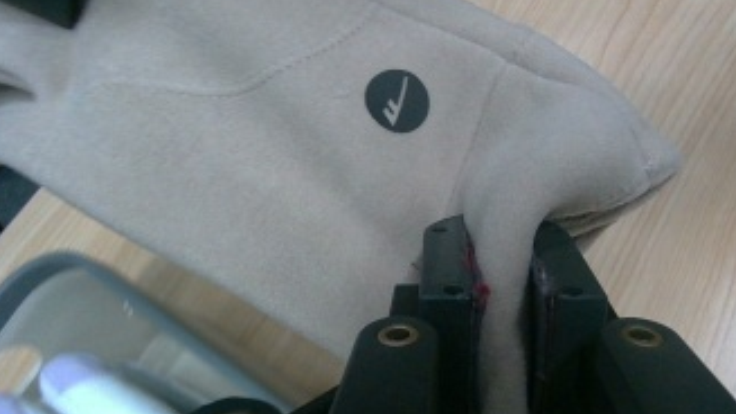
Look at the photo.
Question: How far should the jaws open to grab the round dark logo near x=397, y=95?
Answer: My estimate is 1.7 cm.

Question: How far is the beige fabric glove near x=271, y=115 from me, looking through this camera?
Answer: Roughly 12.9 cm from the viewpoint.

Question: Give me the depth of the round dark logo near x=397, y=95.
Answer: Its depth is about 13.2 cm.

